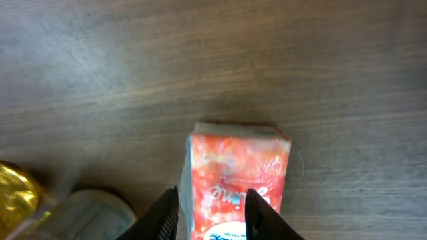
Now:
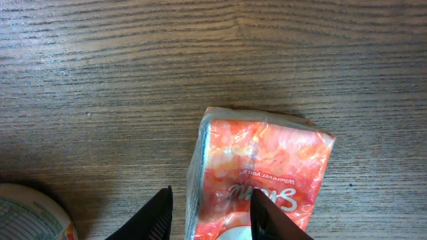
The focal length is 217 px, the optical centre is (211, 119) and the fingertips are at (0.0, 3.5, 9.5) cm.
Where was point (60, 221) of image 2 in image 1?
[129, 216]
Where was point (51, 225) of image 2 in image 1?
[125, 219]
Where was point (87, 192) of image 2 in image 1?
[145, 194]
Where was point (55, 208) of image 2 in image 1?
[126, 207]
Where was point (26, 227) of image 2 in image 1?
[111, 220]
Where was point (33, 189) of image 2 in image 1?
[110, 193]
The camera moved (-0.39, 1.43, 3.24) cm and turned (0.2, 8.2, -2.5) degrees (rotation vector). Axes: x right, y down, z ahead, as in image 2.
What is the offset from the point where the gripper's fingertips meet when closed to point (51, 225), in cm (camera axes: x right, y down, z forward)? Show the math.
Same point in image 1: (125, 219)
Lens distortion: small
Corrected for the turn = (125, 219) rotated by (-0.2, -8.2, 2.5) degrees = (82, 222)
Shift in x = 82 - 51 = 31 px
Pixels from centre = 82 - 211 = -129 px
Depth = (focal length * move right - pixels from centre * move ahead) / shift = (217 * (-0.39) - (-129) * 3.24) / 31 = (-84.63 - (-417.96)) / 31 = 333.33 / 31 = 10.8 cm
Right of the camera = (x - centre x) * depth / focal length = (51 - 211) * 10.8 / 217 = -8.0 cm
Down from the camera = (y - centre y) * depth / focal length = (225 - 119) * 10.8 / 217 = 5.3 cm
From the fingertips = (right, down, depth) - fingertips = (-8.0, 5.3, 10.8) - (0.0, 3.5, 9.5) = (-8.0, 1.8, 1.3) cm
Is that point where the fingertips would close? no
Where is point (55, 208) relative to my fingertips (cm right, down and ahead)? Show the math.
Same point in image 1: (126, 207)
Lens distortion: small
Corrected for the turn = (126, 207) rotated by (-0.2, -8.2, 2.5) degrees = (83, 209)
Shift in x = 83 - 55 = 28 px
Pixels from centre = 83 - 211 = -128 px
Depth = (focal length * move right - pixels from centre * move ahead) / shift = (217 * (-0.39) - (-128) * 3.24) / 28 = (-84.63 - (-414.72)) / 28 = 330.09 / 28 = 11.8 cm
Right of the camera = (x - centre x) * depth / focal length = (55 - 211) * 11.8 / 217 = -8.5 cm
Down from the camera = (y - centre y) * depth / focal length = (208 - 119) * 11.8 / 217 = 4.8 cm
From the fingertips = (right, down, depth) - fingertips = (-8.5, 4.8, 11.8) - (0.0, 3.5, 9.5) = (-8.5, 1.3, 2.3) cm
Is that point where the fingertips would close? no
